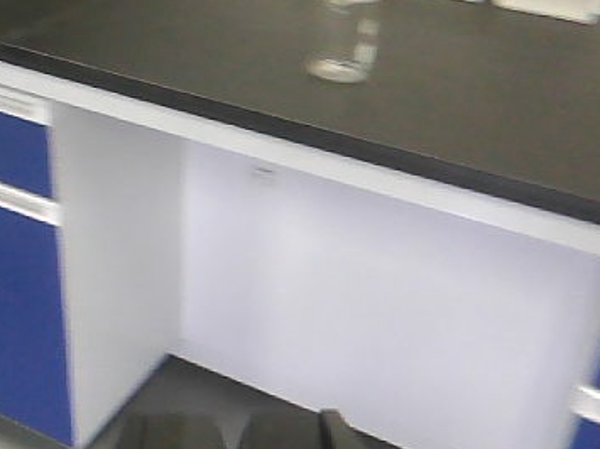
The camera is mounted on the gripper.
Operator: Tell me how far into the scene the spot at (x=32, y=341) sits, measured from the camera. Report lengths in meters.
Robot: 1.184 meters
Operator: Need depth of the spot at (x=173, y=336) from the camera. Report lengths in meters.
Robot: 1.479 meters
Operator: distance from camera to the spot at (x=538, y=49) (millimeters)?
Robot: 1073 millimeters
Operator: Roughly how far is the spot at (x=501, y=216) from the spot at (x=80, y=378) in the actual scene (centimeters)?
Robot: 69.3 centimeters
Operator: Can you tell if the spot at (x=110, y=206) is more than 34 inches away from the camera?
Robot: Yes
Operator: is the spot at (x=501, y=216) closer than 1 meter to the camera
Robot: Yes
